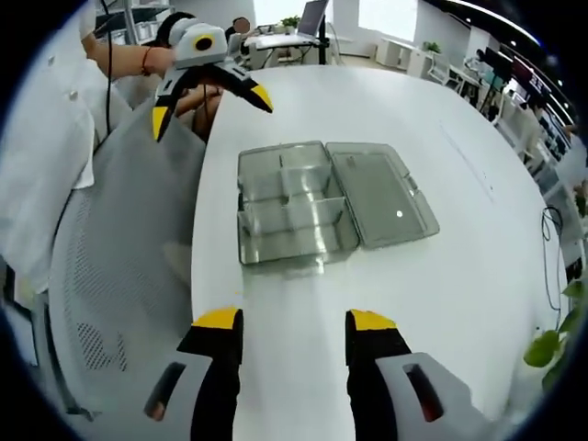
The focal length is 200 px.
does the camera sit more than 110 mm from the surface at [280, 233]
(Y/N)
Y
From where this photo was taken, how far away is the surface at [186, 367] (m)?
0.049 m
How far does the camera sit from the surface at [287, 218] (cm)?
22.2 cm
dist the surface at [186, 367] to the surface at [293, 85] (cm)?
61.9 cm
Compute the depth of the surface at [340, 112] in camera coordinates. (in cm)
37.2 cm
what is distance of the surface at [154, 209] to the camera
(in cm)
22.1 cm
